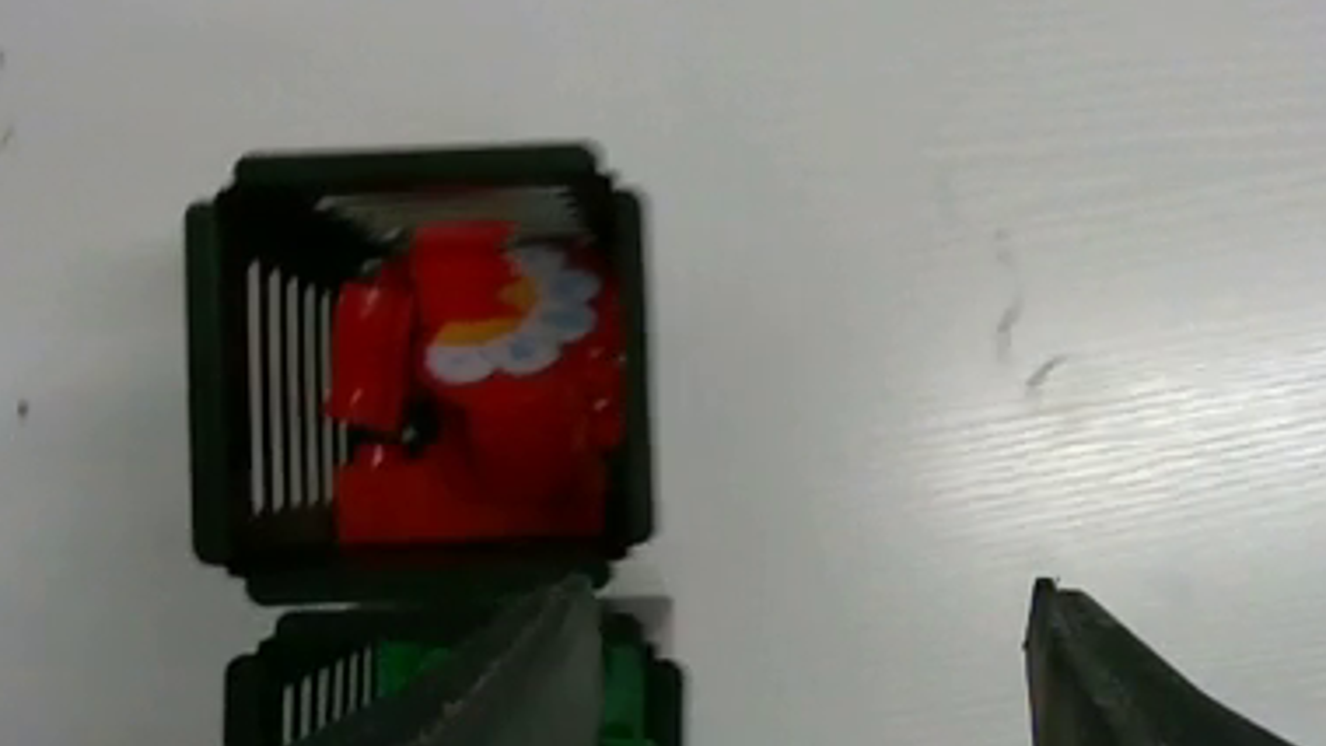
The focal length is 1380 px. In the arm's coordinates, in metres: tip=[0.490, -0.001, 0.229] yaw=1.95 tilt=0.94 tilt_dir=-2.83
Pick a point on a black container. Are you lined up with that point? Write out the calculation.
Black container: pixel (215, 394)
Spot straight below the gripper: (764, 568)
Error right in the image ~ -0.105 m
Error up in the image ~ 0.036 m
Image right, in the arm's axes = (cos(yaw), sin(yaw)) = (cos(1.95), sin(1.95)) = (-0.370, 0.929)
Image up, in the arm's axes = (-sin(yaw), cos(yaw)) = (-0.929, -0.370)
Move = error right * image right + error up * image up = -0.105 * (-0.370, 0.929) + 0.036 * (-0.929, -0.370) = (0.005, -0.111) m
New position = tip + move = (0.490, -0.001) + (0.005, -0.111) = (0.495, -0.112) m
Distance to move = sqrt(0.005**2 + (-0.111)**2) = 0.111 m
Lined up (within 0.02 m)? 0.111 >= 0.02, so no
